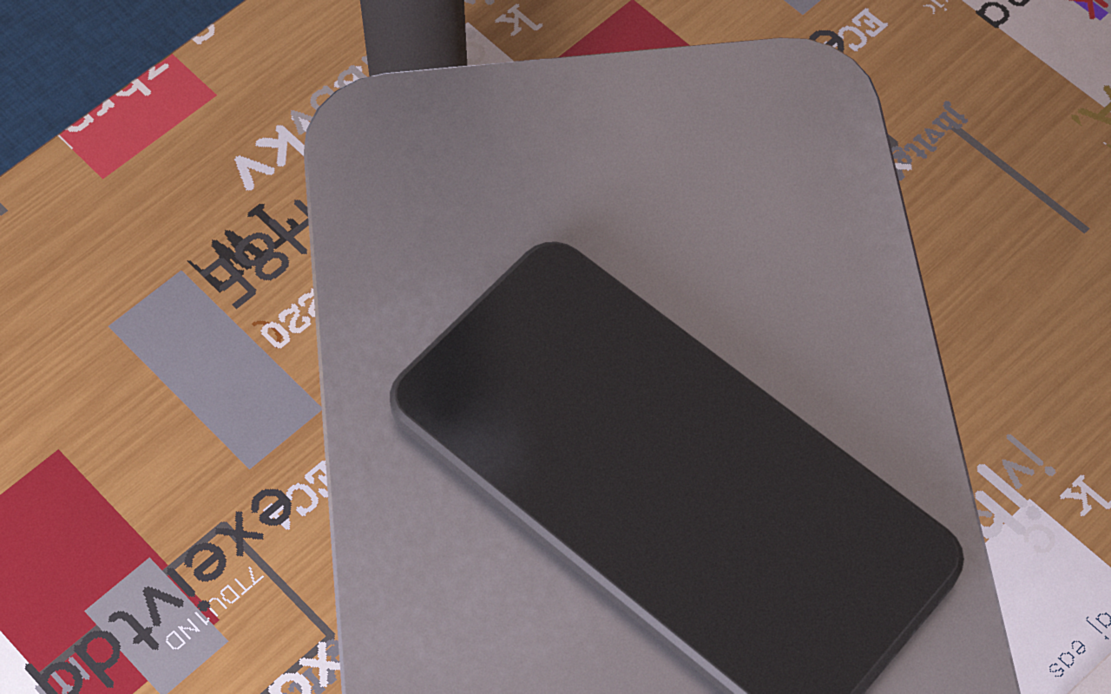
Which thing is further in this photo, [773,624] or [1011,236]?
[1011,236]

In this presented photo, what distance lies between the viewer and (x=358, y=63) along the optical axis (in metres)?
0.894

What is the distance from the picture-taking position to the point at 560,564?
1.678ft

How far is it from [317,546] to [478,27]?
0.851 feet

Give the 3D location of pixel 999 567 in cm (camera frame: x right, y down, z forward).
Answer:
(17.3, 8.6, 78.2)

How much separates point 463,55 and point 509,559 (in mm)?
325

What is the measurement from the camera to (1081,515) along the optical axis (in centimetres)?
79.3

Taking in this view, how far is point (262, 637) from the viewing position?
766mm

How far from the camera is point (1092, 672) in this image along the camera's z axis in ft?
2.385

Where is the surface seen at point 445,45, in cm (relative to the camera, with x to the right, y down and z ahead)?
(-4.2, -11.5, 76.7)

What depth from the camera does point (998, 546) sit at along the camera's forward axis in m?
0.787

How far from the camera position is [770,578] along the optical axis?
0.501 meters

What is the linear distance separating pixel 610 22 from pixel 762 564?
451 millimetres

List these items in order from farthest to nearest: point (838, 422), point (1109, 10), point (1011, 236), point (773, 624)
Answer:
point (1109, 10)
point (1011, 236)
point (838, 422)
point (773, 624)

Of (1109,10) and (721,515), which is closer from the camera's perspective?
(721,515)

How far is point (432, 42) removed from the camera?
0.760 meters

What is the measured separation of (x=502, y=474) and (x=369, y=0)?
286mm

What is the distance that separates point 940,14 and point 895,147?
0.254 ft

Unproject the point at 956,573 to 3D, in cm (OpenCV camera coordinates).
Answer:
(10.0, 5.7, 50.3)

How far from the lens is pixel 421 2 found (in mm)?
737

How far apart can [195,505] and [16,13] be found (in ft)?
3.512

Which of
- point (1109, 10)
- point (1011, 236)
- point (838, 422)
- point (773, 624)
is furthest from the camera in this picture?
point (1109, 10)
